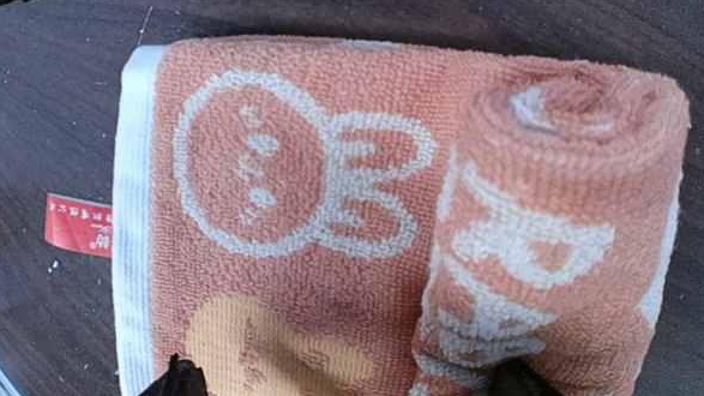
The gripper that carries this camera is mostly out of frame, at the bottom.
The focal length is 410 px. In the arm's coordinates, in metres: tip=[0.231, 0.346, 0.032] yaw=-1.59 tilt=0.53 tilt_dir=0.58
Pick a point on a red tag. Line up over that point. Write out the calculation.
Red tag: at (77, 226)
Where the gripper would land: (357, 369)
Error right in the picture ≈ -0.128 m
Error up in the picture ≈ 0.033 m
Picture right, in the arm's axes = (cos(yaw), sin(yaw)) = (cos(-1.59), sin(-1.59)) = (-0.019, -1.000)
Picture up, in the arm's axes = (-sin(yaw), cos(yaw)) = (1.000, -0.019)
Move = error right × picture right + error up × picture up = -0.128 × (-0.019, -1.000) + 0.033 × (1.000, -0.019) = (0.035, 0.127) m
New position = tip + move = (0.231, 0.346) + (0.035, 0.127) = (0.266, 0.473) m
Length of the move = √(0.035² + 0.127²) = 0.132 m
Already lined up (within 0.02 m)? 0.132 ≥ 0.02, so no
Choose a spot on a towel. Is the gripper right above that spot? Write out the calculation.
Towel: at (360, 223)
Where the gripper would land: (357, 369)
Error right in the picture ≈ 0.002 m
Error up in the picture ≈ 0.041 m
Picture right, in the arm's axes = (cos(yaw), sin(yaw)) = (cos(-1.59), sin(-1.59)) = (-0.019, -1.000)
Picture up, in the arm's axes = (-sin(yaw), cos(yaw)) = (1.000, -0.019)
Move = error right × picture right + error up × picture up = 0.002 × (-0.019, -1.000) + 0.041 × (1.000, -0.019) = (0.041, -0.003) m
New position = tip + move = (0.231, 0.346) + (0.041, -0.003) = (0.272, 0.343) m
Length of the move = √(0.041² + (-0.003)²) = 0.041 m
Lined up (within 0.02 m)? 0.041 ≥ 0.02, so no
